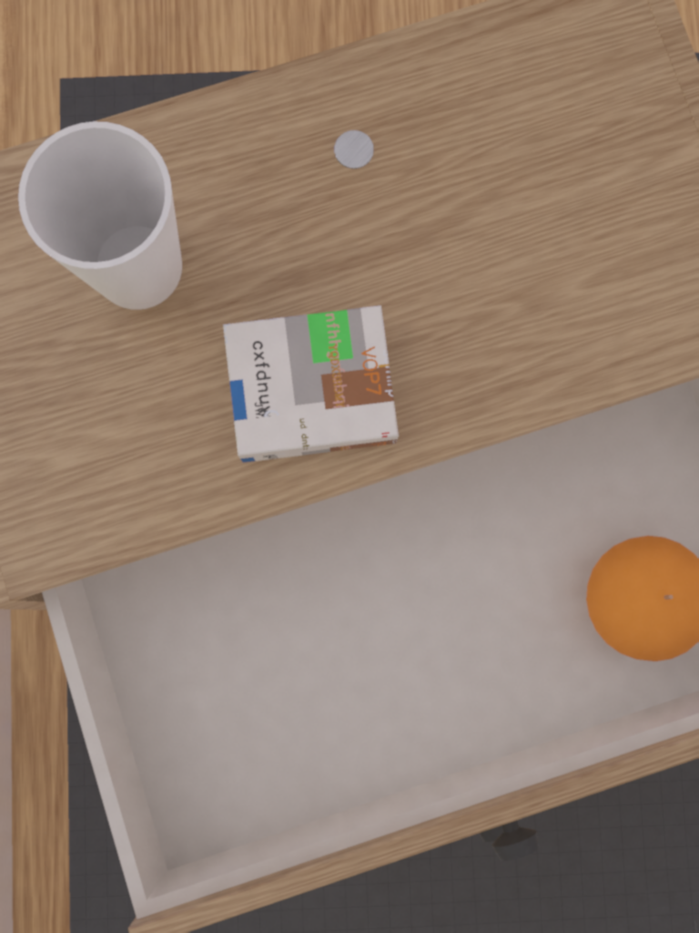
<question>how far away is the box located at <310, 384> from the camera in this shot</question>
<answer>61.2 centimeters.</answer>
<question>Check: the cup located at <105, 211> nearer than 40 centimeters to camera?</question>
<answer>nope</answer>
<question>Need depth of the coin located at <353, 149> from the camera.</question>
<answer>I'd estimate 65.8 centimeters.</answer>
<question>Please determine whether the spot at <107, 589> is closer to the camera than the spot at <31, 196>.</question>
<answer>nope</answer>
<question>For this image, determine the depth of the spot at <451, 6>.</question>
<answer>Maybe 198.2 centimeters.</answer>
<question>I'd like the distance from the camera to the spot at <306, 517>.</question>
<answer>Approximately 74.2 centimeters.</answer>
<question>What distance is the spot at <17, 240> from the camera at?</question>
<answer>Around 65.2 centimeters.</answer>
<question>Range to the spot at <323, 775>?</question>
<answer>Maybe 72.1 centimeters.</answer>
